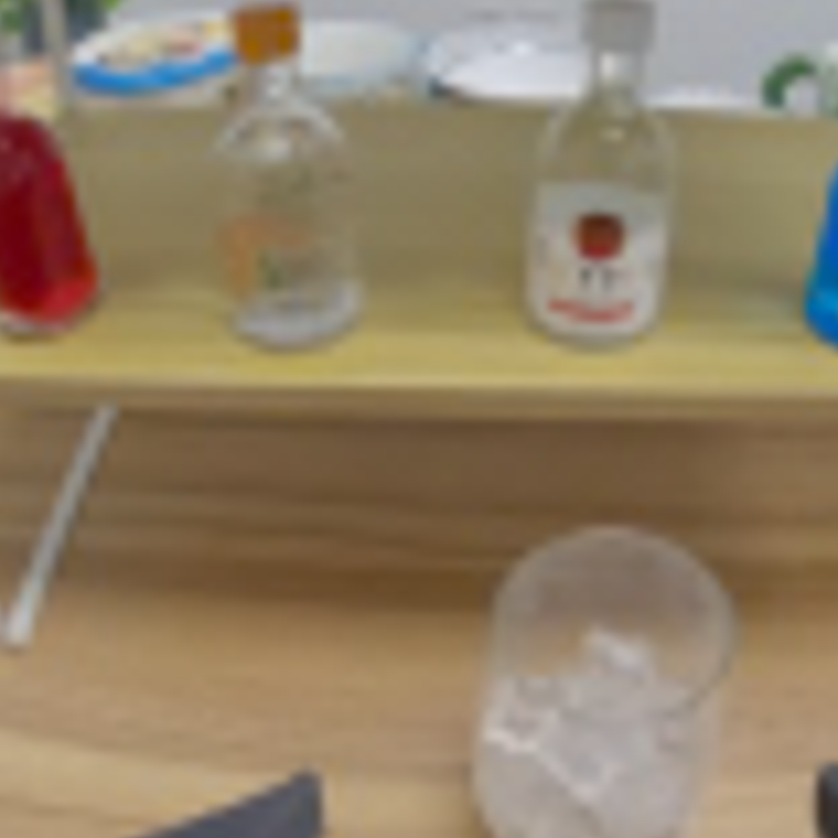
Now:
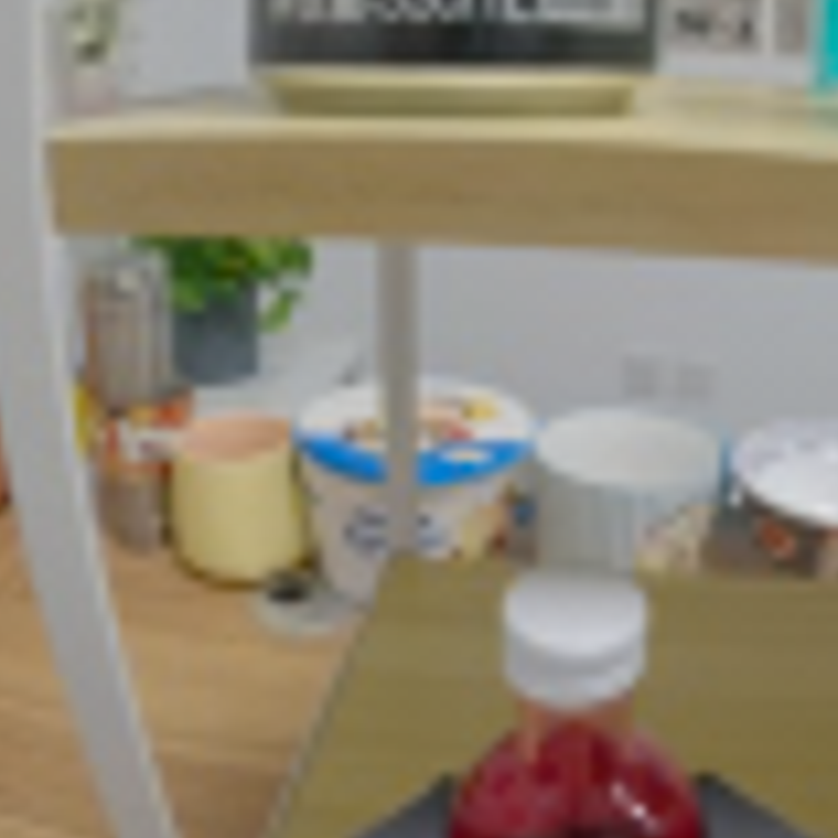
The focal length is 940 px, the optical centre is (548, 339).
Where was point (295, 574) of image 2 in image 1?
hidden
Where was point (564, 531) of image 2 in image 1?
hidden
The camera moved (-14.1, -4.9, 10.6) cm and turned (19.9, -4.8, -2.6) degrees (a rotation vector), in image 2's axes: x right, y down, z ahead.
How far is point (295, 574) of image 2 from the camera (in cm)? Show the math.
In image 1: hidden, so can't triangulate
Depth by eye ≈ 58.1 cm
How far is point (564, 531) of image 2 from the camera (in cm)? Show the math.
In image 1: hidden, so can't triangulate
Depth by eye ≈ 55.2 cm
